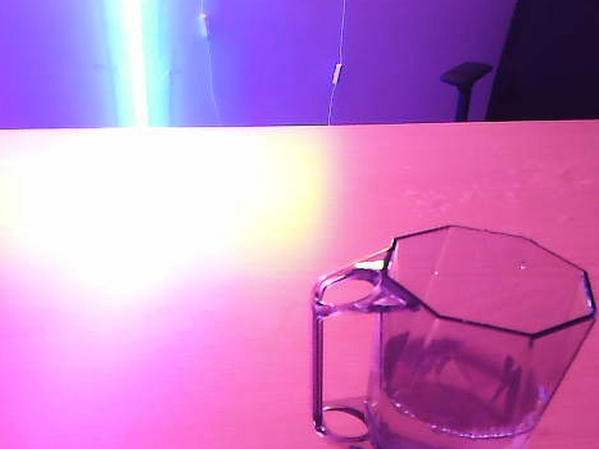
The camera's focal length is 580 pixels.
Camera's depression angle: 27 degrees
